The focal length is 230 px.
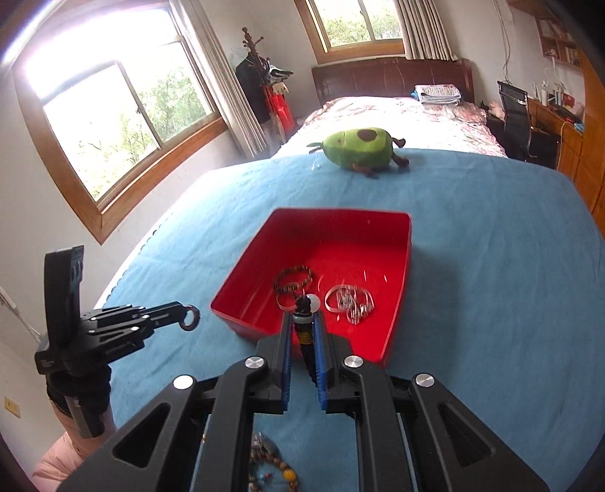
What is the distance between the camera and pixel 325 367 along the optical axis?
0.07 m

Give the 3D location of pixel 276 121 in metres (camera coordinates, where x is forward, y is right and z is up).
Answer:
(2.107, -0.263, 1.424)

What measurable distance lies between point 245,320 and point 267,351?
298 millimetres

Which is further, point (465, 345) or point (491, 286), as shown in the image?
point (491, 286)

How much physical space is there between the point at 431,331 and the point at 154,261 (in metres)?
0.70

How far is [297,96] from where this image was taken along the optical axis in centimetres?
233.5

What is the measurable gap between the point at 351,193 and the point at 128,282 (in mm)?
696

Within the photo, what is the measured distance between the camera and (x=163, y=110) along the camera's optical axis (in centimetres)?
133.8

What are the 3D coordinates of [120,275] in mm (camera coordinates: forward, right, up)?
(633, -639, -60)

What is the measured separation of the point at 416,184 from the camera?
0.46 m

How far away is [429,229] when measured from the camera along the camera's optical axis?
368mm

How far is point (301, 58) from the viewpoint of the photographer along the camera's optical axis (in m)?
1.96

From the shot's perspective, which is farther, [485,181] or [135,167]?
[135,167]

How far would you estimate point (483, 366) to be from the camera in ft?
0.66

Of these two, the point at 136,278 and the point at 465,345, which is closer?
the point at 465,345

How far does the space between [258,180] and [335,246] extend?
41.7 centimetres

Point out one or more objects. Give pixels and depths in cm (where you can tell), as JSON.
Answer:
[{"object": "green avocado plush", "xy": [359, 148], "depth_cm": 50.5}, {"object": "dark tasselled bead string", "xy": [304, 322]}, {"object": "dark bead bracelet", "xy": [293, 278]}, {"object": "red tray", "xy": [405, 242]}]

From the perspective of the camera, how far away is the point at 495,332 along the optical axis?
219 millimetres
